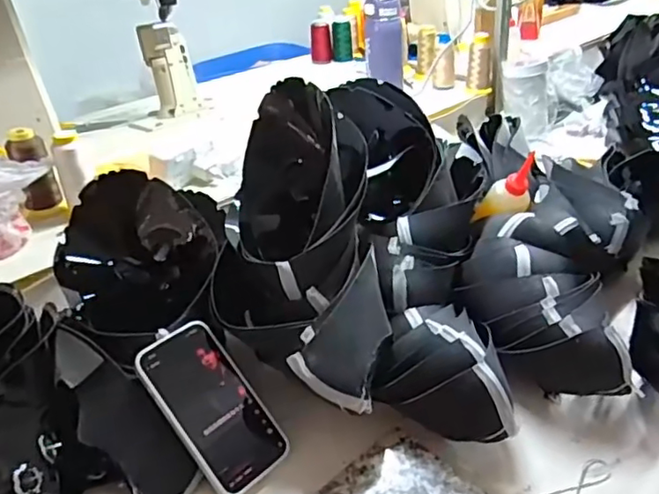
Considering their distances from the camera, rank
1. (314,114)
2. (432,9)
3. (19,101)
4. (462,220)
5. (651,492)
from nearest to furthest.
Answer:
(651,492) < (314,114) < (462,220) < (19,101) < (432,9)

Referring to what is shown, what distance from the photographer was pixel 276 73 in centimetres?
145.7

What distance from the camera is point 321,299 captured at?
23.73 inches

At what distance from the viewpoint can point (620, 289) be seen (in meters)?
0.811

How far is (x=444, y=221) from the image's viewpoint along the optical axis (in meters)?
0.771

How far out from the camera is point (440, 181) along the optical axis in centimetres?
77.0

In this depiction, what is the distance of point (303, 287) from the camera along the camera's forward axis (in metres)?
0.601

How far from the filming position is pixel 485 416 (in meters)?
0.553

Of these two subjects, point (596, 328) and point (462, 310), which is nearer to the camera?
point (596, 328)

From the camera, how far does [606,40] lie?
61.08 inches

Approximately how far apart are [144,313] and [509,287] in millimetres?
432

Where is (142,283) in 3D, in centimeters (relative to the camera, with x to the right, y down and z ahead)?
(-21.9, 4.2, 73.6)

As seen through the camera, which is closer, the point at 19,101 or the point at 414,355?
the point at 414,355

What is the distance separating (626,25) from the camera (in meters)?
1.515

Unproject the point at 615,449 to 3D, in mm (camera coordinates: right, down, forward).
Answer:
(292, 206, 586)

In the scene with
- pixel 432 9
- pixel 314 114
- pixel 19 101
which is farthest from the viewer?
pixel 432 9

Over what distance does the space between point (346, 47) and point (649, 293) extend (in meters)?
1.034

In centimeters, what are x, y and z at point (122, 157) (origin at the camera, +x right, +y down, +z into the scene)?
(-29.3, -13.0, 88.6)

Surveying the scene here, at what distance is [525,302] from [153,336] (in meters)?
0.394

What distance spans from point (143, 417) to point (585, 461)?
1.427 feet

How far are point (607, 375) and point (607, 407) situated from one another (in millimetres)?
63

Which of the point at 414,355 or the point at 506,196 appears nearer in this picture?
the point at 414,355

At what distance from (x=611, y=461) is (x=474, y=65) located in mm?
899
